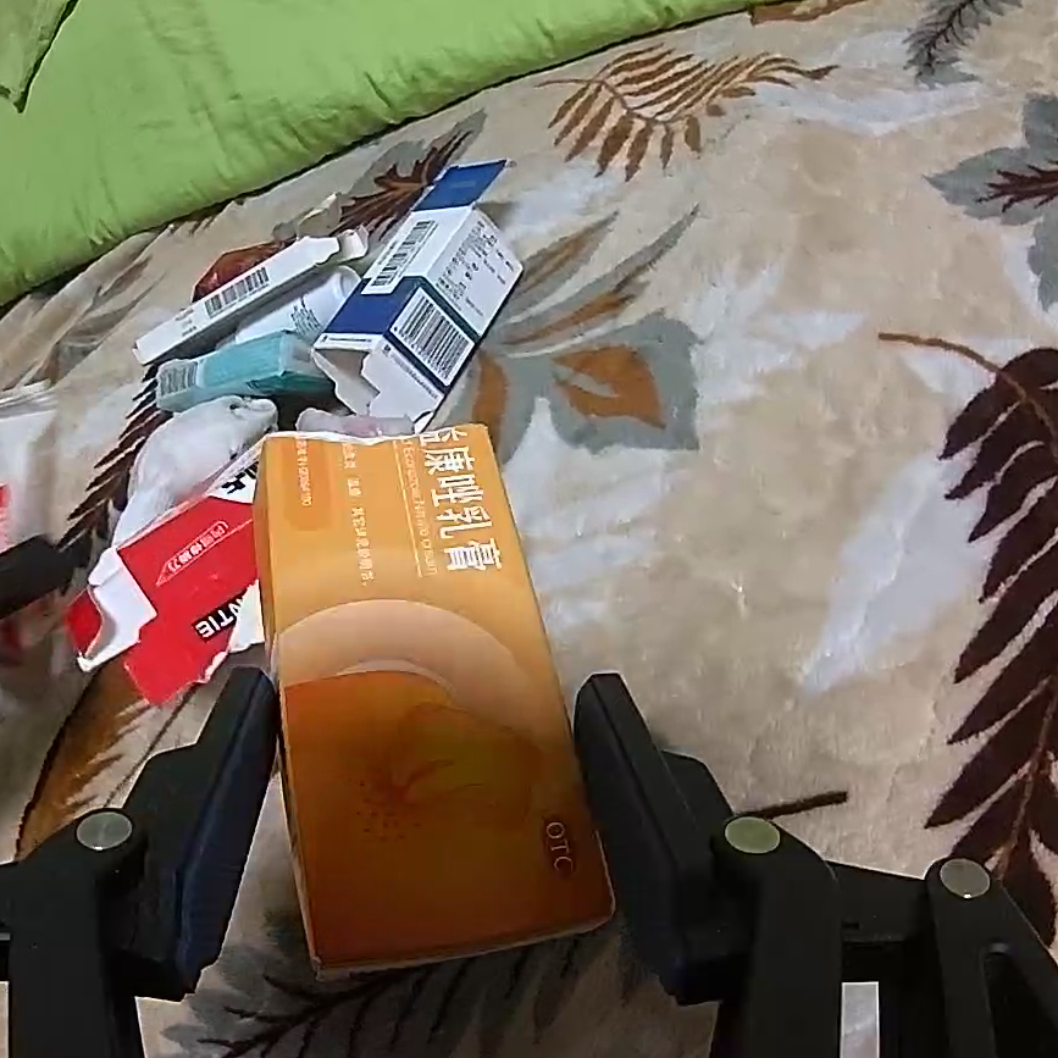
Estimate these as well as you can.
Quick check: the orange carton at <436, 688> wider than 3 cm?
yep
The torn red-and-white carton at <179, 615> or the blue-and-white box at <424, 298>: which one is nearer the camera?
the torn red-and-white carton
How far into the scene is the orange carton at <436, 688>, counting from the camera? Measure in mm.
around 118 mm
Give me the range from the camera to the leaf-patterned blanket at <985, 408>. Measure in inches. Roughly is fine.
around 6 in
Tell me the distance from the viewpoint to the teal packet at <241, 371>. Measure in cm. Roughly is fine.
around 27 cm
